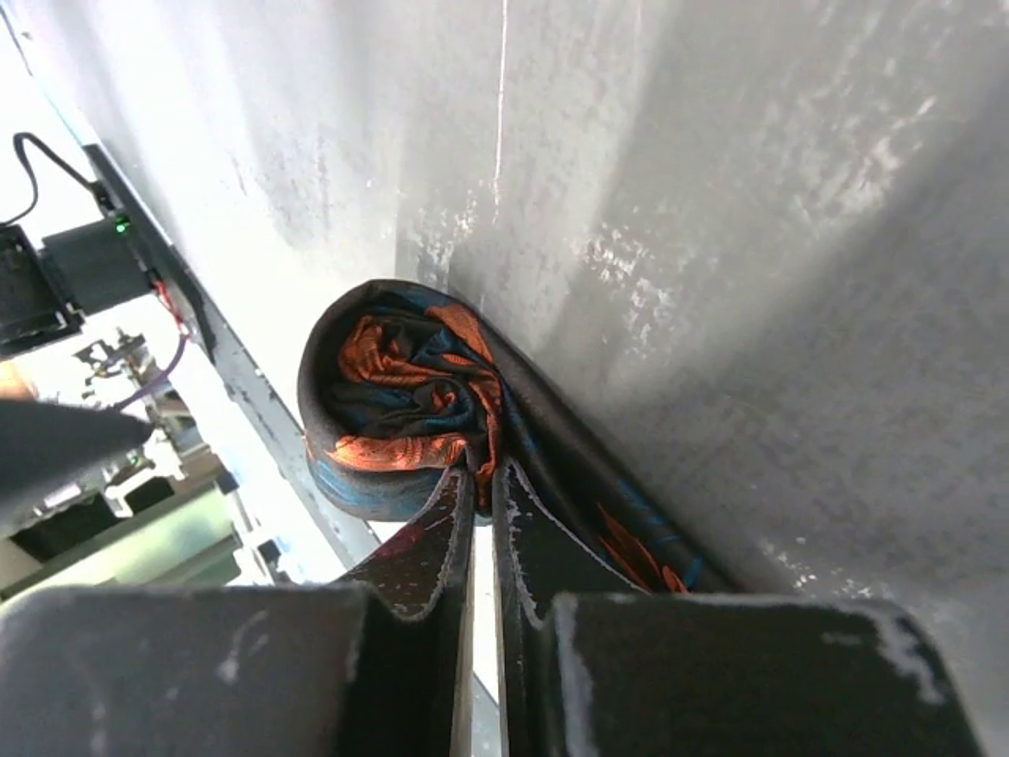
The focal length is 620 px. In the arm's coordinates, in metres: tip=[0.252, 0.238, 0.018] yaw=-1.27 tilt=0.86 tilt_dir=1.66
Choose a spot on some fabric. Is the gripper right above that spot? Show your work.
Fabric: pixel (412, 390)
Spot straight below the gripper: (517, 449)
Gap right in the image ≈ -0.017 m
Gap up in the image ≈ 0.018 m
Image right, in the arm's axes = (cos(yaw), sin(yaw)) = (cos(-1.27), sin(-1.27)) = (0.296, -0.955)
Image up, in the arm's axes = (-sin(yaw), cos(yaw)) = (0.955, 0.296)
Move = gap right × image right + gap up × image up = -0.017 × (0.296, -0.955) + 0.018 × (0.955, 0.296) = (0.012, 0.022) m
Goal = tip + move = (0.252, 0.238) + (0.012, 0.022) = (0.264, 0.260) m
Distance to move = √(0.012² + 0.022²) = 0.025 m
Lined up (within 0.02 m)? 0.025 ≥ 0.02, so no
